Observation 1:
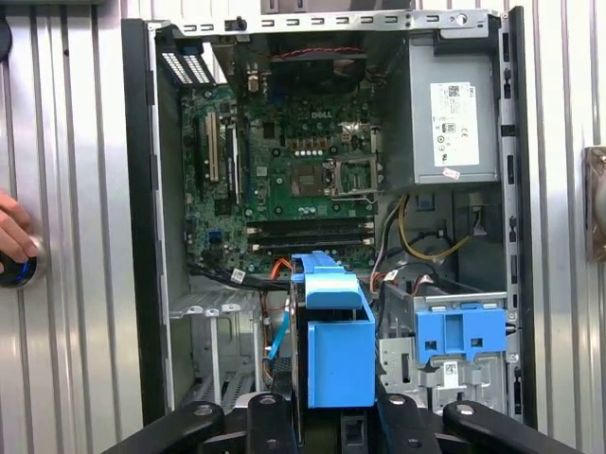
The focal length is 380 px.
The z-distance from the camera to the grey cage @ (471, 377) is 0.346 metres.
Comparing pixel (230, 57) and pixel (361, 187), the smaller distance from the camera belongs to pixel (230, 57).
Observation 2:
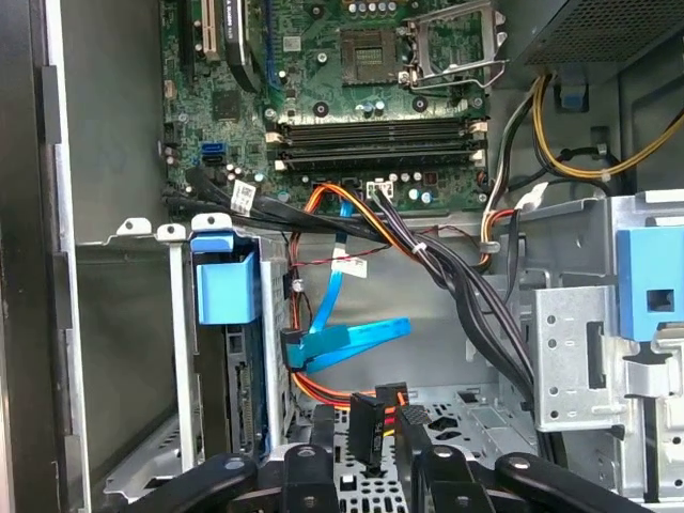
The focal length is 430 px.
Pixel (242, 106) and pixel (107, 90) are 0.104 metres apart.
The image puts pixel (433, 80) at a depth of 0.314 metres.
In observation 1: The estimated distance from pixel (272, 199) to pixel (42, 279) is 0.330 metres.
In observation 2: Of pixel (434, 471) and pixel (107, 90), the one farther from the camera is pixel (107, 90).
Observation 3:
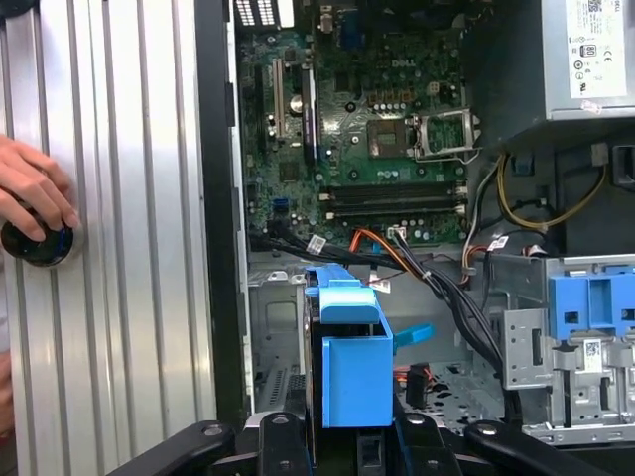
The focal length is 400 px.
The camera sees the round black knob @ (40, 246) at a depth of 0.408 metres.
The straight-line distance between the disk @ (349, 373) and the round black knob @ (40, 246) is 0.424 metres.
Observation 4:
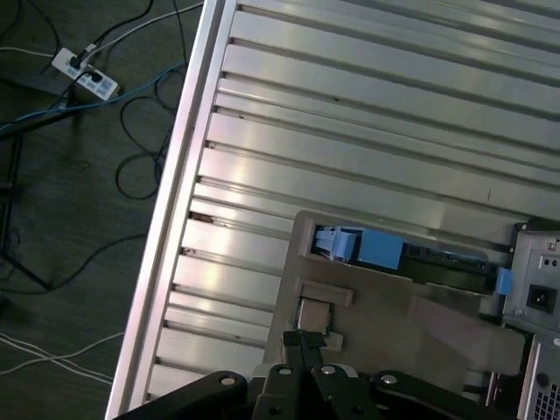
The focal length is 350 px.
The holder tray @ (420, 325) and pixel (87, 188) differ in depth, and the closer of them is the holder tray @ (420, 325).
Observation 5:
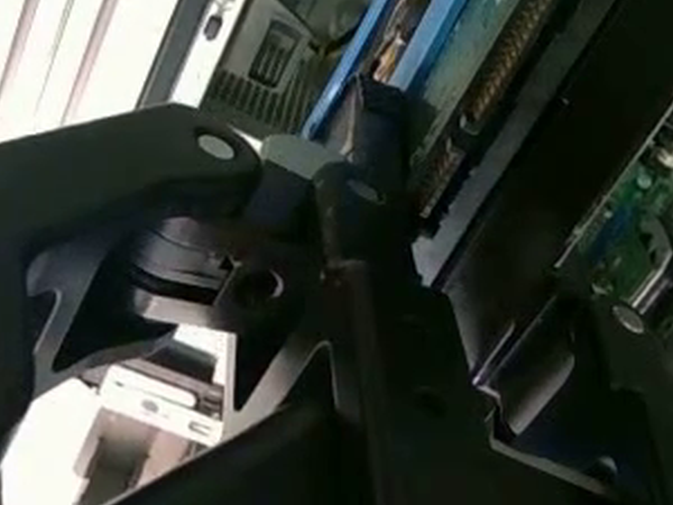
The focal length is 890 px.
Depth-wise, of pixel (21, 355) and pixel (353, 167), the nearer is pixel (21, 355).
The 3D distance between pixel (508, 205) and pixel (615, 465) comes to 0.042 metres.
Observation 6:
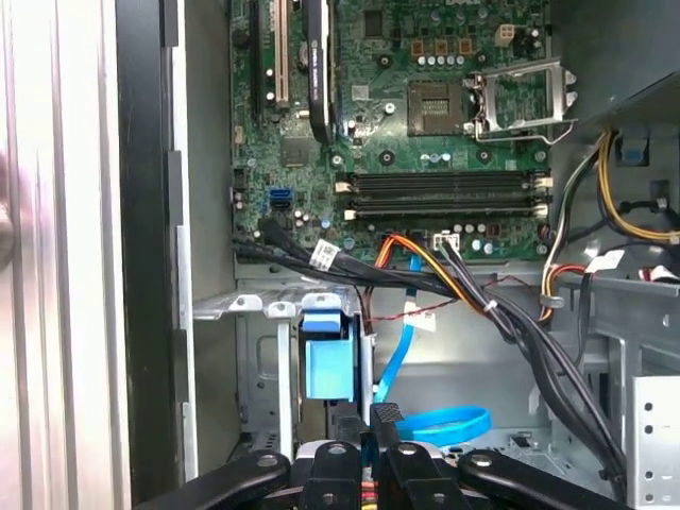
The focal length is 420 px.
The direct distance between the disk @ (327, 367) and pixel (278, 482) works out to 0.086 metres.
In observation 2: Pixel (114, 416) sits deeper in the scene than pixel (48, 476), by 0.059 metres.
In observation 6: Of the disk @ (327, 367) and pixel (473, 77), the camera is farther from pixel (473, 77).
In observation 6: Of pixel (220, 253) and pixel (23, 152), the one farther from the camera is pixel (23, 152).
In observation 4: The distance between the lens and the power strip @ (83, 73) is 1.190 metres.
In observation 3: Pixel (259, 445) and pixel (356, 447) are 0.030 metres apart.
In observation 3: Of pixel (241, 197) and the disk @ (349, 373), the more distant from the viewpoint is pixel (241, 197).
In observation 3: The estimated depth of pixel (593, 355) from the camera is 0.294 metres.
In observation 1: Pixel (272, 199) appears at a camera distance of 0.487 metres.
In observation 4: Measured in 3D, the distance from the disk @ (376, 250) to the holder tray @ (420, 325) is 0.198 metres.
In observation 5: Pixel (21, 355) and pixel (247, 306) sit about 0.040 metres from each other.
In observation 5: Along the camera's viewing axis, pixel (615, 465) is 0.099 metres out.
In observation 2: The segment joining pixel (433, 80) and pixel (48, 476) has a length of 0.324 metres.
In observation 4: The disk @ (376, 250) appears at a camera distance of 0.220 metres.
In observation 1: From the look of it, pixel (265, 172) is 0.486 metres from the camera.
